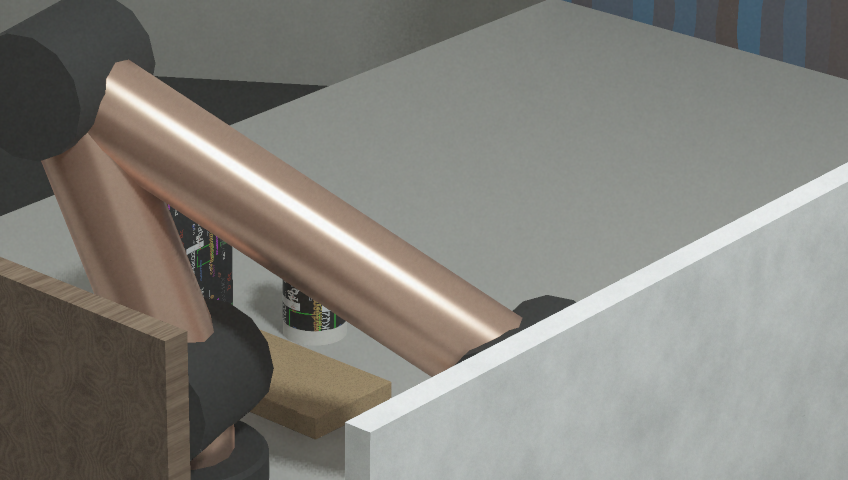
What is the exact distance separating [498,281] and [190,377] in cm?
57.7

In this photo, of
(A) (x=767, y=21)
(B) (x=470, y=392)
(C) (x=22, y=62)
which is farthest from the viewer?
(A) (x=767, y=21)

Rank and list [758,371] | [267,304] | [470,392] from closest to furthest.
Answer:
[470,392]
[758,371]
[267,304]

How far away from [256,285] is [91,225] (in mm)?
503

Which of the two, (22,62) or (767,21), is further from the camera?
(767,21)

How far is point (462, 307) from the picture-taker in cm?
246.0

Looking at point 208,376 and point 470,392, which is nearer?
point 470,392

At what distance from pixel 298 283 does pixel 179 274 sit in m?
0.105

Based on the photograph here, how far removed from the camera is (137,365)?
6.257 ft

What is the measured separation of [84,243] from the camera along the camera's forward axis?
2.488 metres

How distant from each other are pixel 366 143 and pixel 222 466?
32.86 inches

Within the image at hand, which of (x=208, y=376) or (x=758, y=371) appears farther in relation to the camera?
(x=208, y=376)

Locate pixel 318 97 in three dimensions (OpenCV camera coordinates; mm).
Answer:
(-121, -164, 3440)

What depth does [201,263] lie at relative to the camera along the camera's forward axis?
281.7cm

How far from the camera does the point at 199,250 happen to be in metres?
2.809

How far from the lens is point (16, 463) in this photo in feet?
6.635

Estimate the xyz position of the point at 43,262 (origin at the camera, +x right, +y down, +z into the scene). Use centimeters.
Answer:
(-38.2, 2.3, 300.8)

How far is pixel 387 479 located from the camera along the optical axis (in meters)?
1.811

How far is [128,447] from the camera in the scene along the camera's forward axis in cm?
193.8

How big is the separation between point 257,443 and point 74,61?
1.259 feet

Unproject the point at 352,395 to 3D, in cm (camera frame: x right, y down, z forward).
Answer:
(-6.4, 14.0, 269.7)

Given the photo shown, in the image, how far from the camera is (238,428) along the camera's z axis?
8.546ft

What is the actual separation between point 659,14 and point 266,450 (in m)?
1.260
